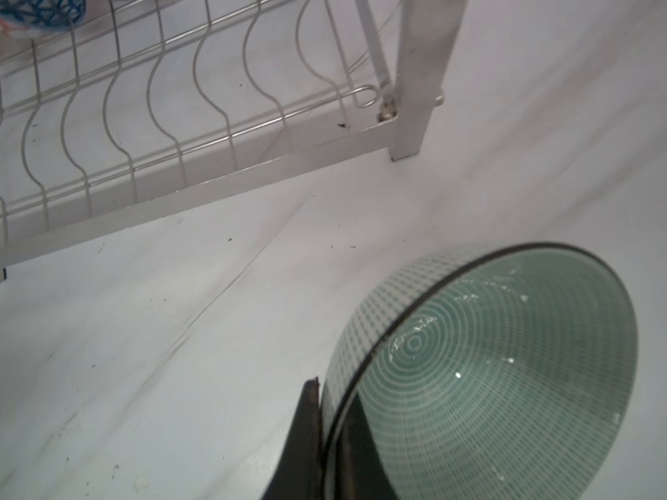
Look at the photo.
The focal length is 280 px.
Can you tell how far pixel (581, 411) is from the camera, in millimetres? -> 112
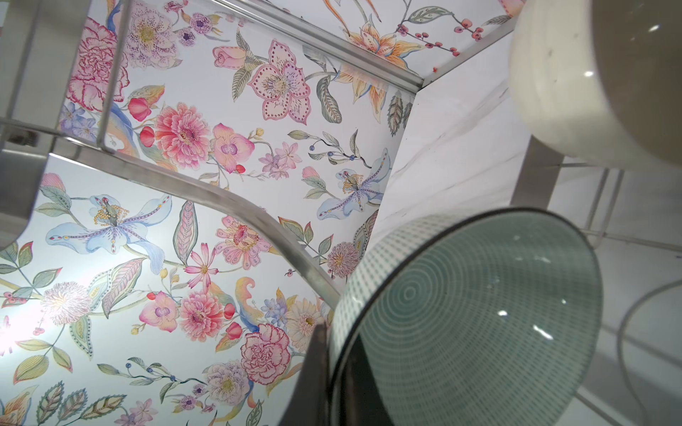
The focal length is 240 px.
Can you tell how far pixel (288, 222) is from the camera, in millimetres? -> 605
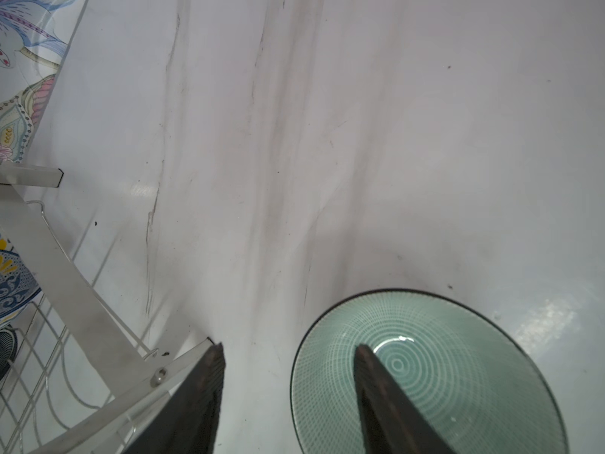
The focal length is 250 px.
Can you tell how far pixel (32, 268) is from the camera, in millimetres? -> 186
